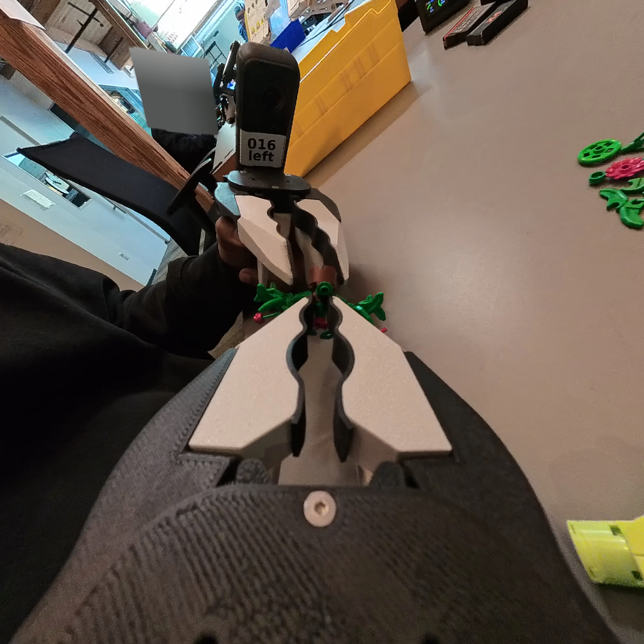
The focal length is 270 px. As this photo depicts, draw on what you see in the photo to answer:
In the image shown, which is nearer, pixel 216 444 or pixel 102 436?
pixel 216 444

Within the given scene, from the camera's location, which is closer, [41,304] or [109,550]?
[109,550]

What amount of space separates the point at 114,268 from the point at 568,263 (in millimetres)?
4540

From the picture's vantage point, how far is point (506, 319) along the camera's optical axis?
0.151m

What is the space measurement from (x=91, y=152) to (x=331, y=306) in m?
1.468

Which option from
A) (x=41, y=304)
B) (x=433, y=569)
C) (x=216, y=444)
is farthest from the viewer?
(x=41, y=304)

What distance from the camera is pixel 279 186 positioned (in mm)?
224

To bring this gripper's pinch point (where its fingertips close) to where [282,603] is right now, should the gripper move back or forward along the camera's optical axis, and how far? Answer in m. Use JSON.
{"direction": "back", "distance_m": 0.113}

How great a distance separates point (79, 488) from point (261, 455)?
0.654 ft

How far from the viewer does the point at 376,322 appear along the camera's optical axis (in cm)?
20.1

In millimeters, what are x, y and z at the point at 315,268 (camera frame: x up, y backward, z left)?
(30, -150, 3)

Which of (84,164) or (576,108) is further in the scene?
(84,164)

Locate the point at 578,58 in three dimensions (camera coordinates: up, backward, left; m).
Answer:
(0.220, -0.226, -0.215)

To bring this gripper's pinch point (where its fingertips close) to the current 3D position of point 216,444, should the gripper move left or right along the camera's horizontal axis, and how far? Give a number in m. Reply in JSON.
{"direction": "left", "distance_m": 0.025}

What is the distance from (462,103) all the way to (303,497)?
0.400 meters

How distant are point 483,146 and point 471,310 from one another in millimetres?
173

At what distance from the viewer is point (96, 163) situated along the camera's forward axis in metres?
1.029

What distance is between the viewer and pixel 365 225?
28.2cm

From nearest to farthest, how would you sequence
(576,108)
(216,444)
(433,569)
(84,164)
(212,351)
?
(433,569) → (216,444) → (576,108) → (212,351) → (84,164)

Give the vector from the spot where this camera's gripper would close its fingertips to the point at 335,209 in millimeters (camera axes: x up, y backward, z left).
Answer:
(77, -67, -11)

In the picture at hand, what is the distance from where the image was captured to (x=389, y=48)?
1.240ft

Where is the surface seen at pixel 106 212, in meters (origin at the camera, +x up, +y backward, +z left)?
(1.692, -4.174, 3.324)

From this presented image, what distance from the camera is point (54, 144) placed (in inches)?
36.37

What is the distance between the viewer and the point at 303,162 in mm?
451

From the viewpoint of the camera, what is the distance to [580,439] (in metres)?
0.109

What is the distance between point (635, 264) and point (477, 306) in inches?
2.69

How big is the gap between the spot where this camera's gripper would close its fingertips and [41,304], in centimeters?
26.4
